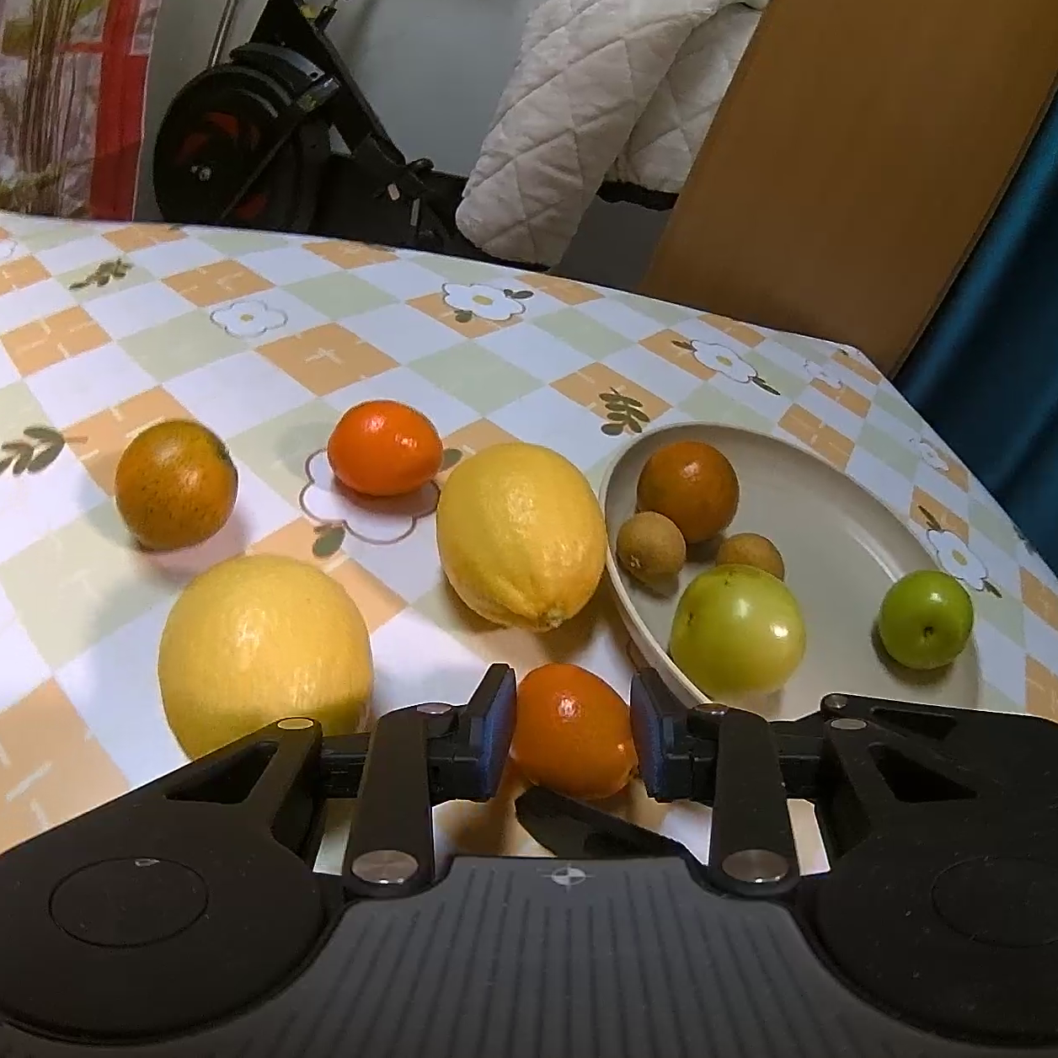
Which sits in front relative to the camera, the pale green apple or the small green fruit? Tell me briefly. The nearer one is the pale green apple.
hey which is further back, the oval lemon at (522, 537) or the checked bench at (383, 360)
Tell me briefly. It's the checked bench.
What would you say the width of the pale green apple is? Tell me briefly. I'd put it at 0.05 m.
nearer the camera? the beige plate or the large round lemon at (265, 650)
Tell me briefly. It looks like the large round lemon is nearer.
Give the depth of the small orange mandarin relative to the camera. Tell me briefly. I'd estimate 0.15 m.
